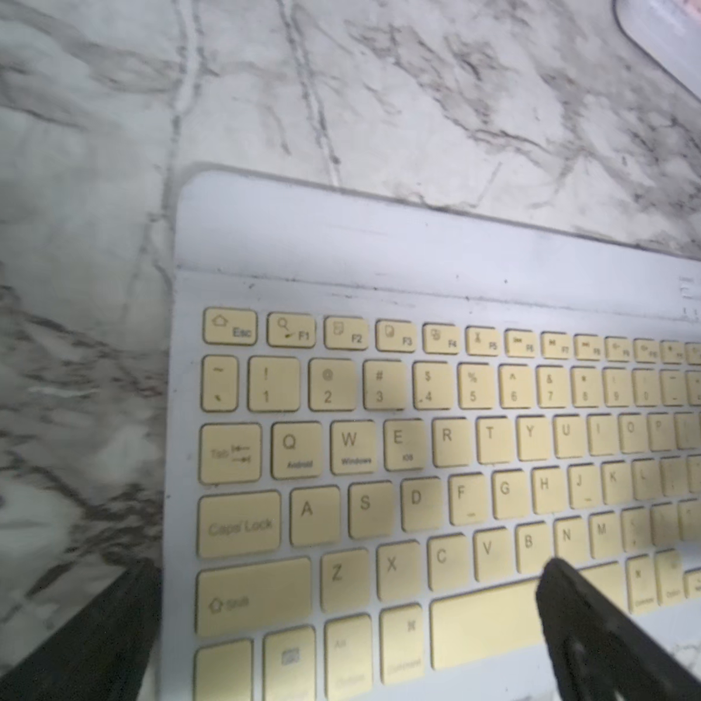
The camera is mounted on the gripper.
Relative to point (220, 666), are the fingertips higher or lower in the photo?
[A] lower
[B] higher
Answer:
[B]
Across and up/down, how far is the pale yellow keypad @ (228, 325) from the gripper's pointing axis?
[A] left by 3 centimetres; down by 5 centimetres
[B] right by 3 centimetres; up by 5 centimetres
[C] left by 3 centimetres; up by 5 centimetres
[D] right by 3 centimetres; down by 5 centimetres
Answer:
[C]
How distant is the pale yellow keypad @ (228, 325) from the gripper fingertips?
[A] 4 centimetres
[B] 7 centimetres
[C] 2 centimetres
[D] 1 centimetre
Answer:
[B]
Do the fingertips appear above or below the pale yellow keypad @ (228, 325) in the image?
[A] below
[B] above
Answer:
[A]
